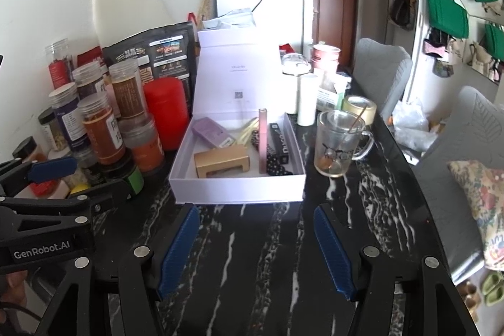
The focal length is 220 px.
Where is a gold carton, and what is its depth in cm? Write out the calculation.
Location: (216, 159)
Edges: (195, 165), (249, 157)
Size in the image = sqrt((249 - 195)^2 + (165 - 157)^2) = 55 px
True size ≈ 9.9 cm
Depth = focal length * true size / size in the image = 220 * 9.9 / 55 = 39.6 cm
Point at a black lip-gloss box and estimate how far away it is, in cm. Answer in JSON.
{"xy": [278, 138], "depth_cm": 48.0}
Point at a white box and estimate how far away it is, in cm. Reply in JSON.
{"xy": [238, 80], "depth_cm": 53.7}
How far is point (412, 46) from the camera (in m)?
1.502
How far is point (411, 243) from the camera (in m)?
0.275
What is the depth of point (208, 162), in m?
0.394
